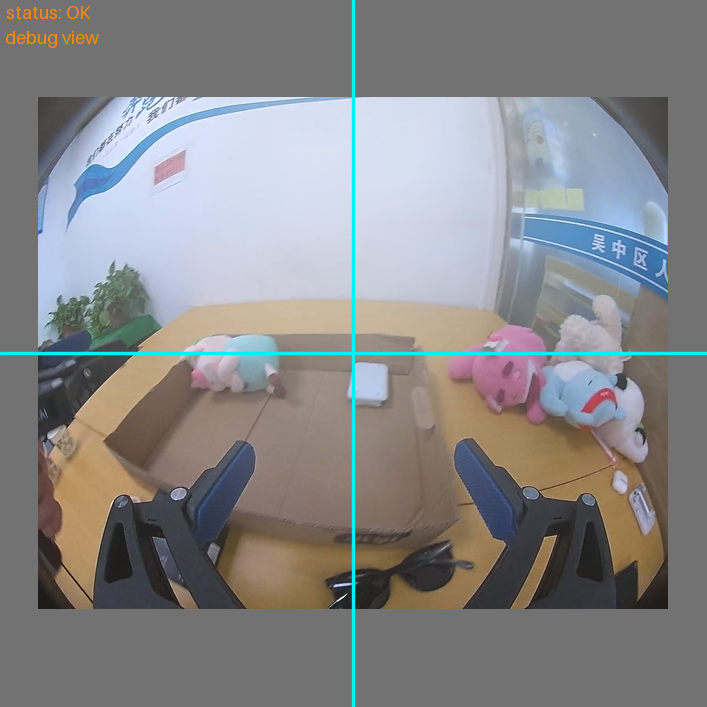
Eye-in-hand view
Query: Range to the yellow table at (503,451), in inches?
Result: 12.3 inches
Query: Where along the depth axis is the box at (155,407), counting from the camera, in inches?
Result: 11.9 inches
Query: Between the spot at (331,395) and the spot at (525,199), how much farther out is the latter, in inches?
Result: 5.6 inches
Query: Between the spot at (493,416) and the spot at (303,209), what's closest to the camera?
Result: The spot at (493,416)
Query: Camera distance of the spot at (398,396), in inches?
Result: 16.4 inches
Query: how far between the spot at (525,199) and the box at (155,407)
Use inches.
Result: 48.8 inches
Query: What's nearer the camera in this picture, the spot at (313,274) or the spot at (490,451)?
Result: The spot at (490,451)
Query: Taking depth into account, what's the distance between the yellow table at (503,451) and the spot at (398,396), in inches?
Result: 8.1 inches
